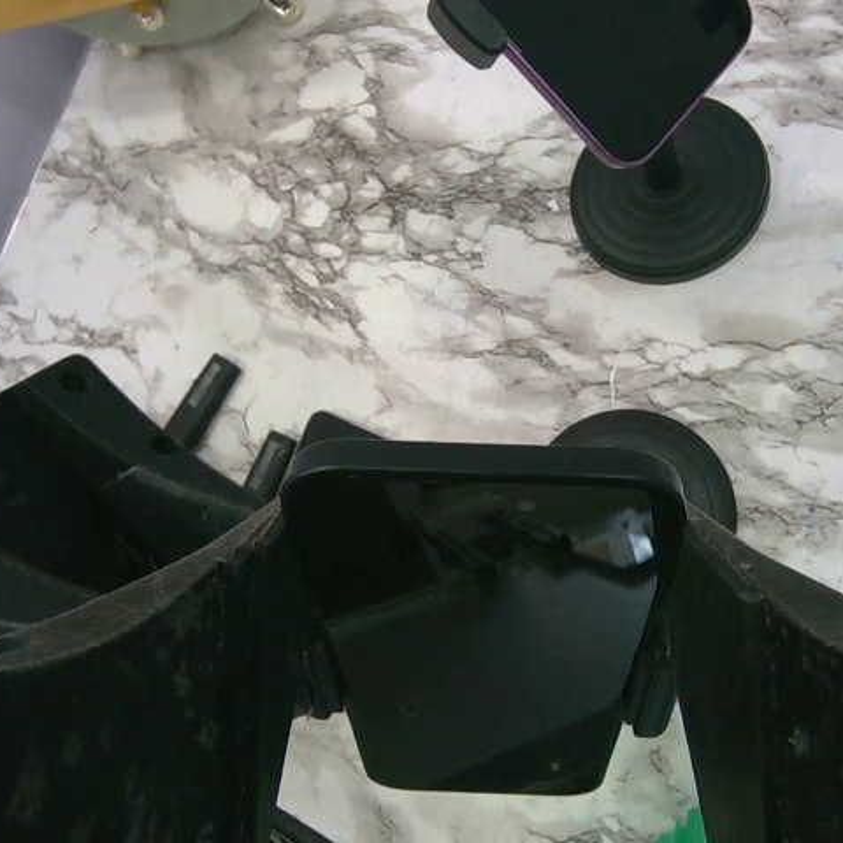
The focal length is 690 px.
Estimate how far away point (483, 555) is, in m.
0.130
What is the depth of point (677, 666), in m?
0.130
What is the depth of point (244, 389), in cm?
47.0
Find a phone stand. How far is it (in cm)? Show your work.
Position in the image: (661, 220)
Endpoints: (582, 239), (768, 160)
Span in the image = sqrt((768 - 582)**2 + (239 - 160)**2) = 202 px
Real span ~ 10.9 cm
Depth = focal length * real span / span in the image = 690 * 10.9 / 202 = 37.2 cm
